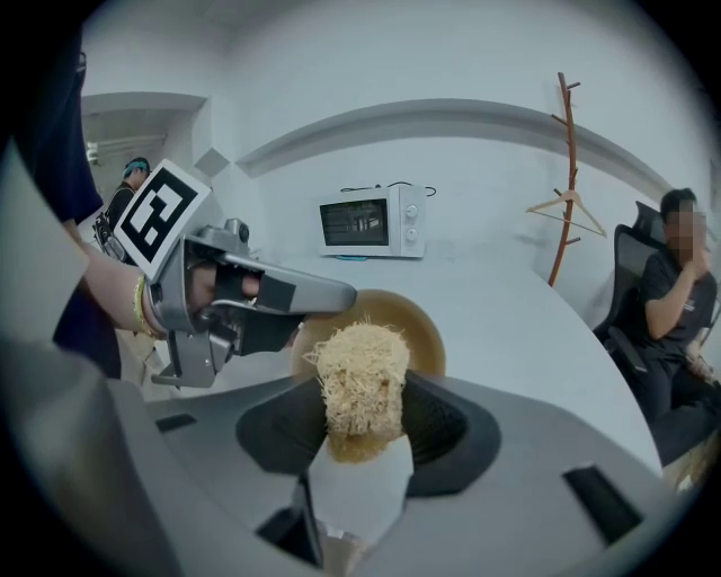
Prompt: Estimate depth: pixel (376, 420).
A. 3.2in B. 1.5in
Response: A

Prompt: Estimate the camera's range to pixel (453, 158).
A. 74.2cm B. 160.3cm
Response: A

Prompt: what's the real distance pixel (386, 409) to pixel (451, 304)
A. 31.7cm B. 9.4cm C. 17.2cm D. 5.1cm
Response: A

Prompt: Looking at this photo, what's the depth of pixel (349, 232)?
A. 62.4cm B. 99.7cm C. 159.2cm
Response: A

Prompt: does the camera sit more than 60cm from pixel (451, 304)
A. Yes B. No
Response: B

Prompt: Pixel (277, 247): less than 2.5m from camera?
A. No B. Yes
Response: B

